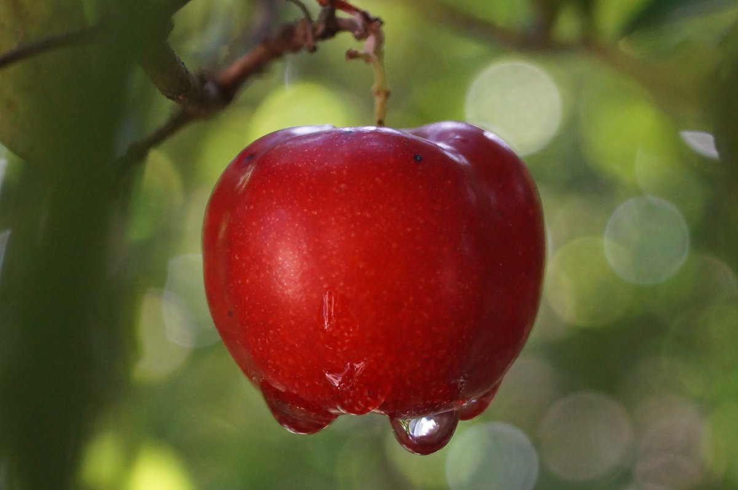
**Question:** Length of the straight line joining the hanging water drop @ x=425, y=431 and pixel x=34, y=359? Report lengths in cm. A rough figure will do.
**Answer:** 4 centimetres

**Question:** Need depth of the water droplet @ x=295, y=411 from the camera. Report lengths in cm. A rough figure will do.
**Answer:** 7 centimetres

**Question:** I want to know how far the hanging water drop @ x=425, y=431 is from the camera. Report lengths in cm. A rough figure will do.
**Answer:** 7 centimetres

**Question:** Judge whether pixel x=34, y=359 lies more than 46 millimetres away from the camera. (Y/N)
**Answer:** N

